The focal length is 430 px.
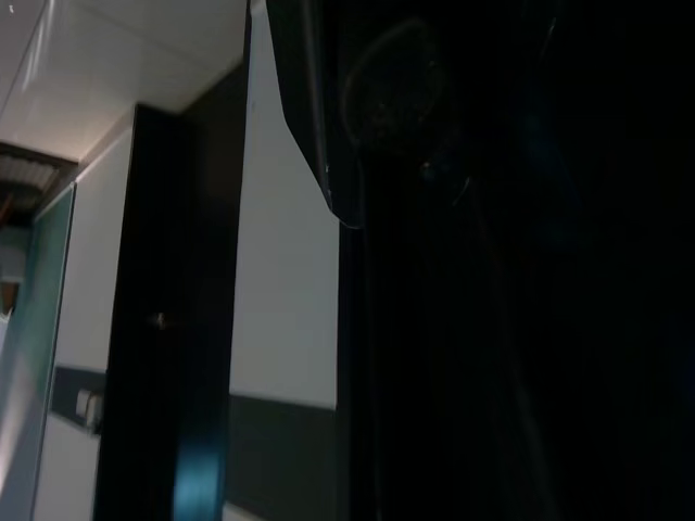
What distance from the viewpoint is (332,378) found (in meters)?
0.69

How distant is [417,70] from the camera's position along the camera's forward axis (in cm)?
8.8

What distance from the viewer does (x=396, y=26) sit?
0.282 ft

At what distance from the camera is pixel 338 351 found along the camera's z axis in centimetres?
69.0

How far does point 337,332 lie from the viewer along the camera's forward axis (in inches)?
27.29

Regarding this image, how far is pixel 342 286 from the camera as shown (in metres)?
0.69

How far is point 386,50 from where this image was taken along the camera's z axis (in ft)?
0.28

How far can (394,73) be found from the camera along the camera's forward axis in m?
0.09
